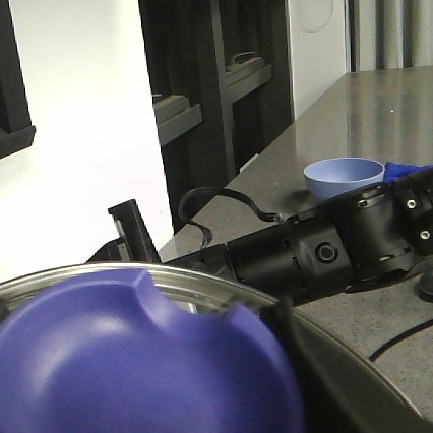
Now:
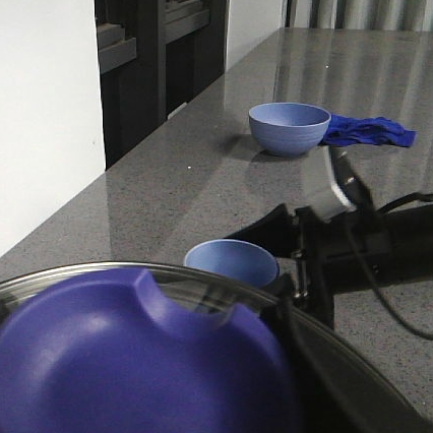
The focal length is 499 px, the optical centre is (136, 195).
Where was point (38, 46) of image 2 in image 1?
[105, 141]
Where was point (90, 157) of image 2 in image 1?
[158, 225]
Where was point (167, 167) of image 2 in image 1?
[230, 227]
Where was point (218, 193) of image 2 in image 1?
hidden
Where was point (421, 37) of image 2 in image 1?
out of view
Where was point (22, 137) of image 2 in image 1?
[97, 217]
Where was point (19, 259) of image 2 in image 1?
hidden
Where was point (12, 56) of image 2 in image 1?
[85, 153]
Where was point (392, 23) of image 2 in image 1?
out of view
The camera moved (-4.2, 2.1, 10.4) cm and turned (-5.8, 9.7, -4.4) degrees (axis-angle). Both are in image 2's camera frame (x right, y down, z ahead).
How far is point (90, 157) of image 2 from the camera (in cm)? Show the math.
Match in image 1: (158, 225)
Lens distortion: small
With the camera's turn undone = (158, 225) rotated by (5.8, -9.7, 4.4) degrees = (73, 173)
Shift in x = 73 − 90 = -17 px
Pixels from centre = 73 − 136 = -63 px
Depth = (focal length × move right − pixels from centre × move ahead) ÷ shift = (499 × (-4.2) − (-63) × 10.4) ÷ (-17) = (-2095.8 − (-655.2)) ÷ (-17) = -1440.6 ÷ (-17) = 84.7 cm
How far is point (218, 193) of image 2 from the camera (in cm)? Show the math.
Match in image 1: hidden, so can't triangulate
Estimated depth ≈ 81.0 cm
